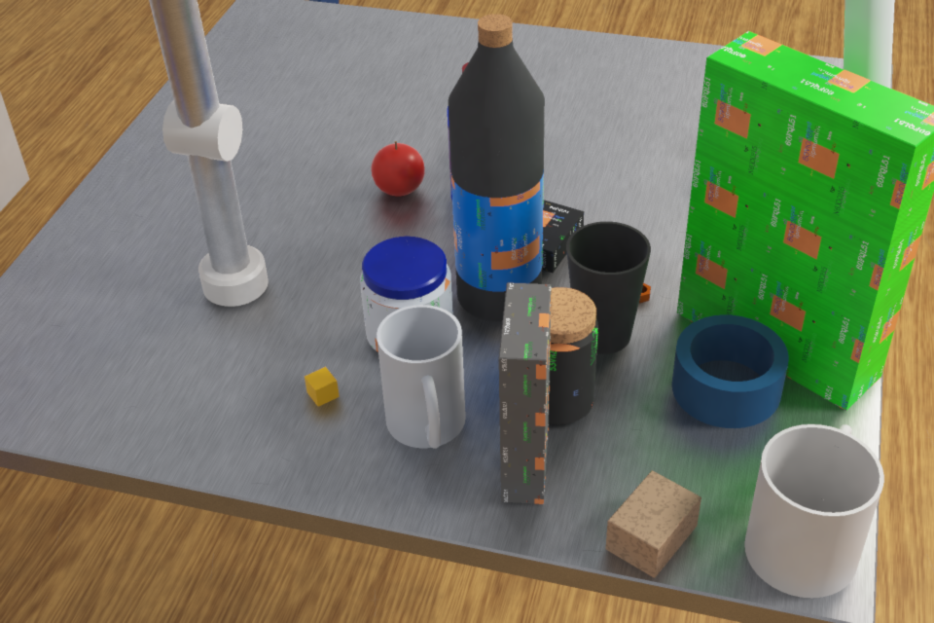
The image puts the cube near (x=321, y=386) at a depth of 44.5 inches.
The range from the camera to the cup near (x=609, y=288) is 43.9 inches.
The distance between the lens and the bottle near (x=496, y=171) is 43.3 inches.
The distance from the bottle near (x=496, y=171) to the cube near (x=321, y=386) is 10.1 inches.
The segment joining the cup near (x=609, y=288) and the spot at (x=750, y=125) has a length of 7.7 inches.
